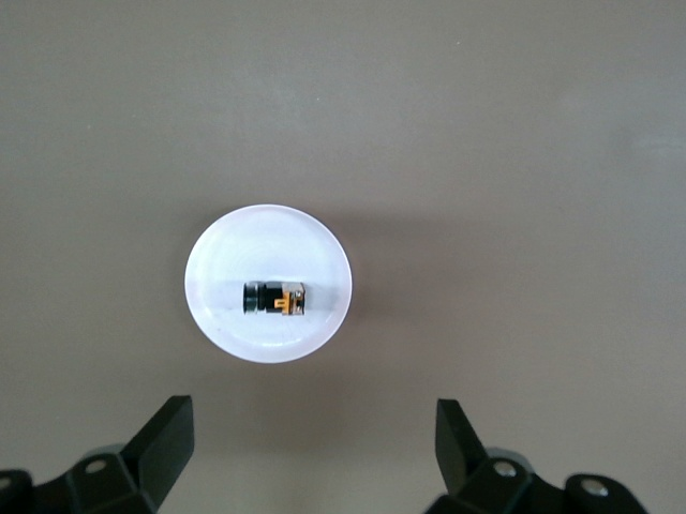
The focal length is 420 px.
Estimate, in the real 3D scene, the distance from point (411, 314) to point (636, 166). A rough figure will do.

13 inches

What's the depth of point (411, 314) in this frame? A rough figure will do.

20 inches

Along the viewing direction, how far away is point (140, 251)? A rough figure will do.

18 inches

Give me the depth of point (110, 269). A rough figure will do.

18 inches

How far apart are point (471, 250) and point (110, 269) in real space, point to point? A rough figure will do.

16 inches

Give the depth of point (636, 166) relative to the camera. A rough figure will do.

19 inches

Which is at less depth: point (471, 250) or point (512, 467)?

point (512, 467)

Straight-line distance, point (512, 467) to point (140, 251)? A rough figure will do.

18 inches

